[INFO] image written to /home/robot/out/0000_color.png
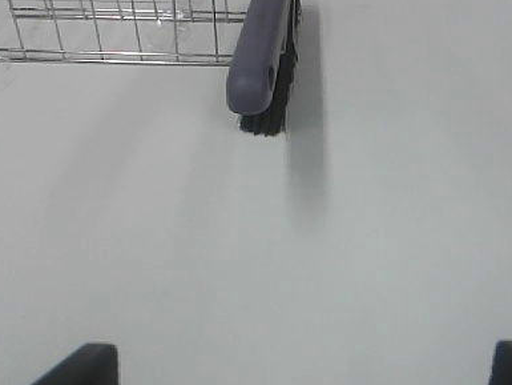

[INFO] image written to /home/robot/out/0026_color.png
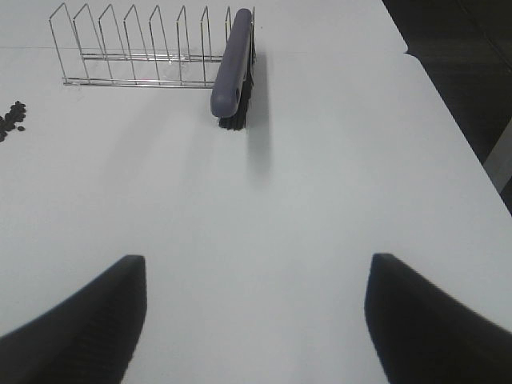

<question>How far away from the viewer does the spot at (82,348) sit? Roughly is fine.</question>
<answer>8 centimetres</answer>
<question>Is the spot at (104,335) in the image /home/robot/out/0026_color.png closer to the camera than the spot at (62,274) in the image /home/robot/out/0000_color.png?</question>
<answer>yep</answer>
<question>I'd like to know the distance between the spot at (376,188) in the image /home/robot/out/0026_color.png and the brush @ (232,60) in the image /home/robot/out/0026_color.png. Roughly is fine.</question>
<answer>24 centimetres</answer>
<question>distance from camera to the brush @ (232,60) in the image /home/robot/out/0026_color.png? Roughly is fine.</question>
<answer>50 centimetres</answer>
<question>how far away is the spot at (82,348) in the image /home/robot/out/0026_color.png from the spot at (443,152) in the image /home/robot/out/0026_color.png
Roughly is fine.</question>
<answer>54 centimetres</answer>
